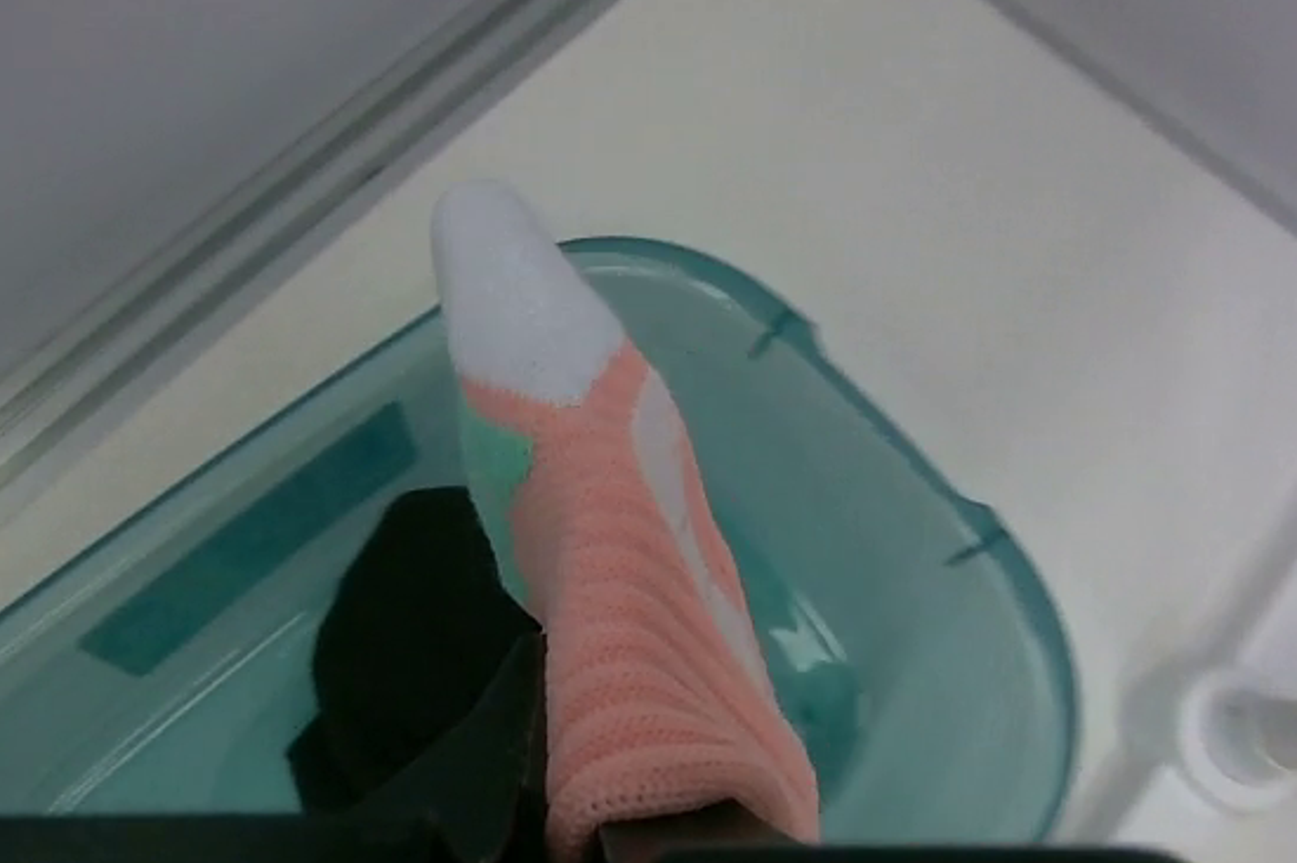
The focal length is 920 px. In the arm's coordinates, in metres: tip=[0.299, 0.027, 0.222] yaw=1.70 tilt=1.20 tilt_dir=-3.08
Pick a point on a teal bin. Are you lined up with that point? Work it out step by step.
Teal bin: pixel (142, 682)
Where the gripper would land if lowered vertically: (480, 766)
Gap right in the image ≈ -0.118 m
Gap up in the image ≈ 0.024 m
Image right, in the arm's axes = (cos(yaw), sin(yaw)) = (cos(1.70), sin(1.70)) = (-0.129, 0.992)
Image up, in the arm's axes = (-sin(yaw), cos(yaw)) = (-0.992, -0.129)
Move = gap right · image right + gap up · image up = -0.118 · (-0.129, 0.992) + 0.024 · (-0.992, -0.129) = (-0.009, -0.120) m
Target = tip + move = (0.299, 0.027) + (-0.009, -0.120) = (0.290, -0.093) m
Distance to move = √((-0.009)² + (-0.120)²) = 0.120 m
Lined up (within 0.02 m)? 0.120 ≥ 0.02, so no
